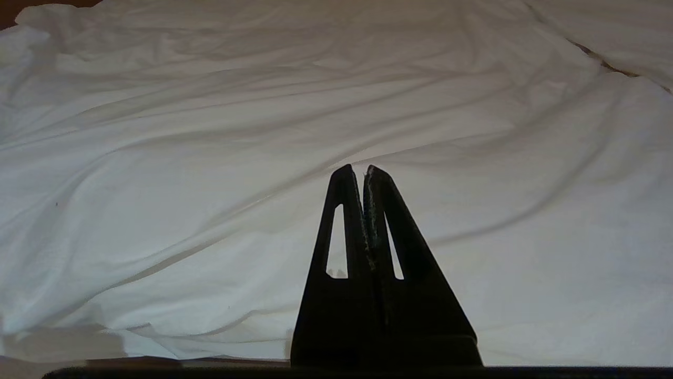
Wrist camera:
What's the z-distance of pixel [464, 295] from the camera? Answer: Around 0.329 metres
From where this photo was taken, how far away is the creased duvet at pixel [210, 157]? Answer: Around 0.380 metres
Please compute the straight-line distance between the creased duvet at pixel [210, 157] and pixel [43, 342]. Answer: Around 0.294 metres
